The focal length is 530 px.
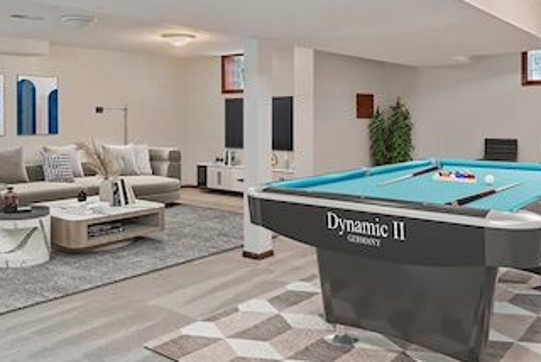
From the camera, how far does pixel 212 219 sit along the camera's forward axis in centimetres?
713

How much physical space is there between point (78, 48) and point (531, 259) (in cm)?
763

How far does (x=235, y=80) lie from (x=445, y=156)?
378 centimetres

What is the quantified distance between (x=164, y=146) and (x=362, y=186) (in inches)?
266

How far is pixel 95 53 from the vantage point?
27.8ft

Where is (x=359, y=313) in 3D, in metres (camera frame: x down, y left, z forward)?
(0.77, -0.51, 3.30)

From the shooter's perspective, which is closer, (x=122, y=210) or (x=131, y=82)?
(x=122, y=210)

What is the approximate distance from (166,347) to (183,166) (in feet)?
23.7

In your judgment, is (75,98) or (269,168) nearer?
(269,168)

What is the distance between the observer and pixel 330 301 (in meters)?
3.42

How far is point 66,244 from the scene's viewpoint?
5164mm

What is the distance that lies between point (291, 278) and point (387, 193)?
1589 mm

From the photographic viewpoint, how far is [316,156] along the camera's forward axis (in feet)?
23.7

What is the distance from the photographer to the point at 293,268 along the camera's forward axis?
16.3 ft

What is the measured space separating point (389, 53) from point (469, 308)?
4065mm

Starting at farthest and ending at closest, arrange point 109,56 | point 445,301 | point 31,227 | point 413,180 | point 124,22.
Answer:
1. point 109,56
2. point 124,22
3. point 31,227
4. point 413,180
5. point 445,301

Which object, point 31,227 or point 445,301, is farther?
point 31,227

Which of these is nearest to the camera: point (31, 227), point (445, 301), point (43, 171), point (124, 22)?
point (445, 301)

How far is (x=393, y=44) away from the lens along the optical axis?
5.58 meters

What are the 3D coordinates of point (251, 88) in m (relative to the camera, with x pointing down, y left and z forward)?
(-0.93, 0.20, 5.20)

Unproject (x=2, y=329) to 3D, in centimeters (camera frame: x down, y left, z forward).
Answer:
(95, 175, 349)

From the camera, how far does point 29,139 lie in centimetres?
779

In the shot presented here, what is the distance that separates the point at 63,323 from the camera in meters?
3.59
